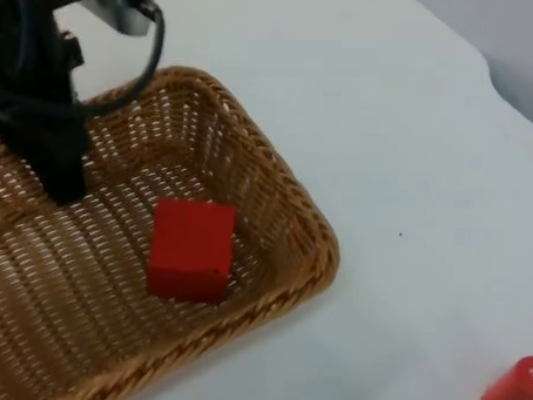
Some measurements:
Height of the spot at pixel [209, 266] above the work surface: 6 centimeters
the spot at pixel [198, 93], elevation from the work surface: 7 centimeters
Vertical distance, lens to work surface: 47 centimeters
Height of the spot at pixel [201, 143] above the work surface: 3 centimeters
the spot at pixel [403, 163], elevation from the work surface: 0 centimeters
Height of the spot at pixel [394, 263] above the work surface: 0 centimeters
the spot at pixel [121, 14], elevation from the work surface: 17 centimeters
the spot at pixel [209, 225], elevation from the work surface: 7 centimeters
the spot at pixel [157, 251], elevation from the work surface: 6 centimeters
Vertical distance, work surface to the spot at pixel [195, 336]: 8 centimeters
